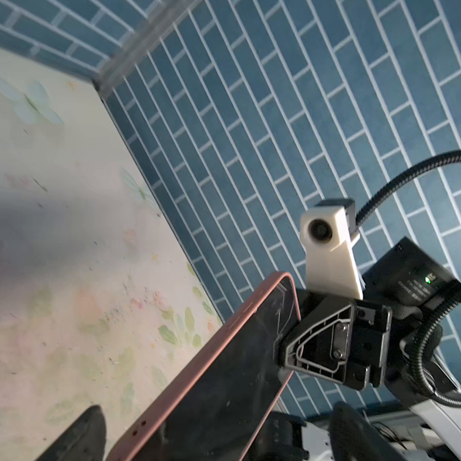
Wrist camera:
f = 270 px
In 3D, how far are the fingertips from the pink case located at 174,396 in cm? Tell me briefly.
Around 2.6 cm, I'd say.

